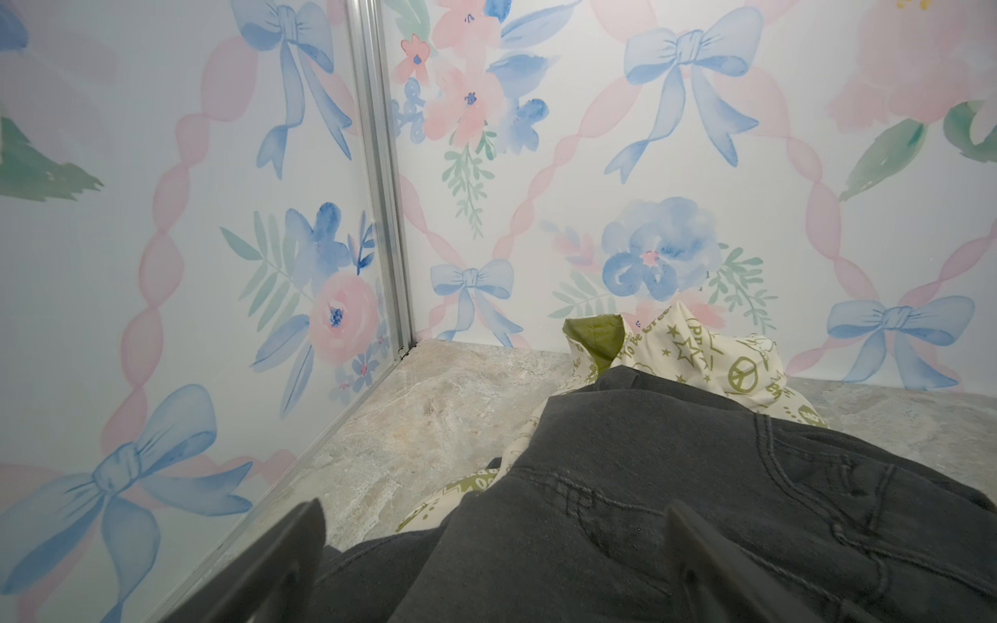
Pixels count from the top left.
The off-center distance of the charcoal garment at x=874, y=537 from the gripper centerline is 19 centimeters to the right.
The picture puts the charcoal garment at x=874, y=537 at a depth of 17 centimeters.
